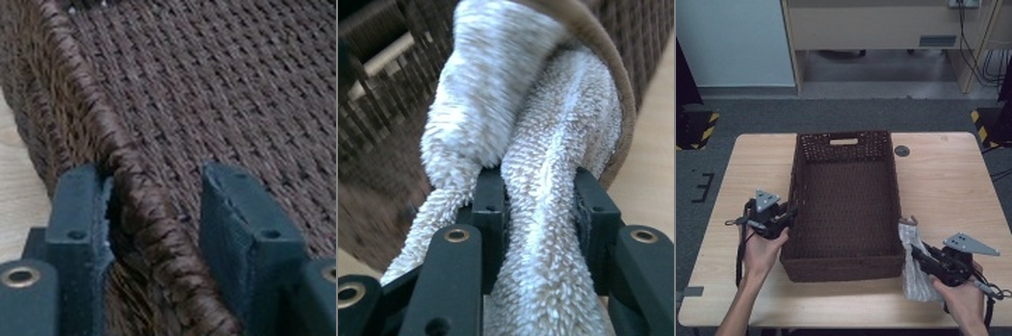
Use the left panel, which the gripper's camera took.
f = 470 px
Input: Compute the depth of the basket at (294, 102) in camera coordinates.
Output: The camera is 28.2 cm from the basket at (294, 102).
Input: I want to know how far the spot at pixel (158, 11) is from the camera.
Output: Looks like 31.5 cm.
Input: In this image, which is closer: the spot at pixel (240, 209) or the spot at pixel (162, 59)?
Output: Should be the spot at pixel (240, 209).
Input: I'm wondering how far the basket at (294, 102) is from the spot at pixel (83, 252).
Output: Somewhere around 23.1 cm.
